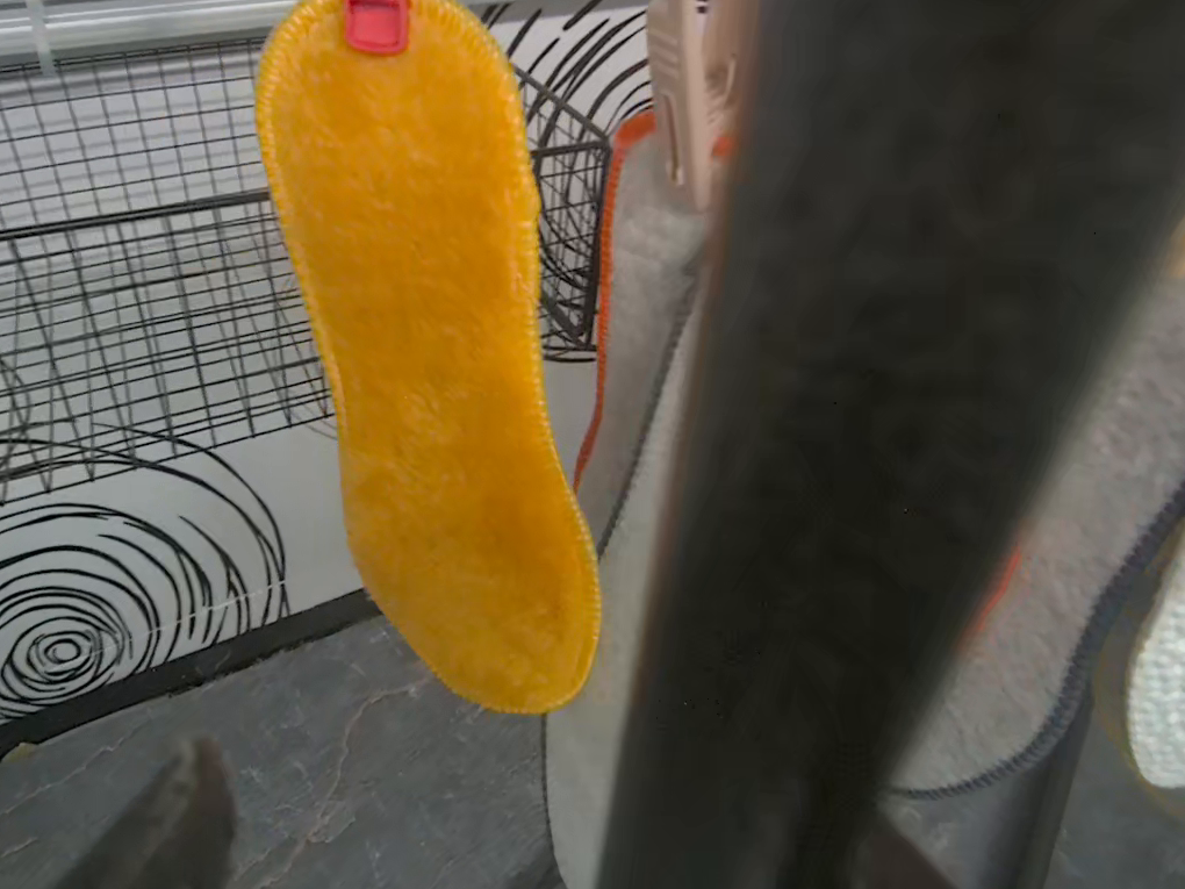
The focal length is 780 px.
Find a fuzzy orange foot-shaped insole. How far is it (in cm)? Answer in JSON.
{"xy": [395, 151], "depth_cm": 17.1}
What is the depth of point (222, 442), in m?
0.50
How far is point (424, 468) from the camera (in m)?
0.21
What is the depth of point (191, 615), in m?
0.55
